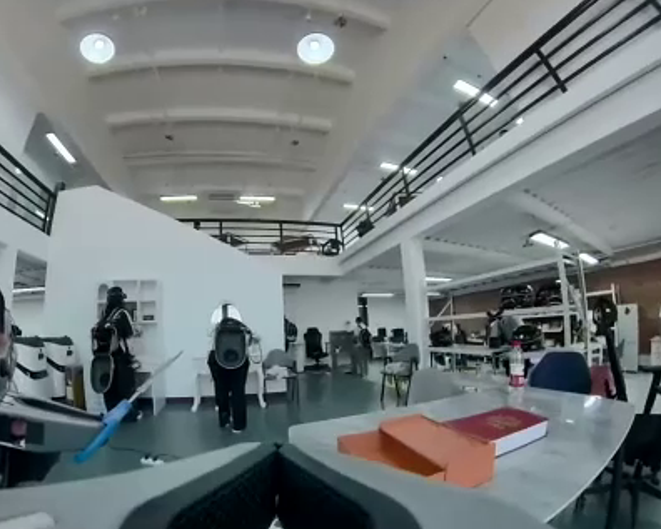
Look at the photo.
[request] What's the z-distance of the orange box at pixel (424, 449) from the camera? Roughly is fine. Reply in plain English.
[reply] Maybe 0.4m.
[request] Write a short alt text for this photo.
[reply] A wide view of a bright, high-ceilinged workshop with people working near a white wall and a table in front.
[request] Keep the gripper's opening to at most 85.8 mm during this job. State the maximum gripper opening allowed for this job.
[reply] 85.8 mm
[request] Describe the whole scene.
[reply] This is a large indoor workspace with a high white ceiling, an upper level with black railings, and desks and chairs below. A pale table with several items on it is in the foreground on the right. Two people with packs on their backs stand near a white wall on the left.
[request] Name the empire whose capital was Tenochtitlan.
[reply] The Aztec Empire
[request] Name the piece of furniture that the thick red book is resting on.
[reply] The pale table
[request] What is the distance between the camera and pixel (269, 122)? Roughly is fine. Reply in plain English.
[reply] The depth is 6.0m.
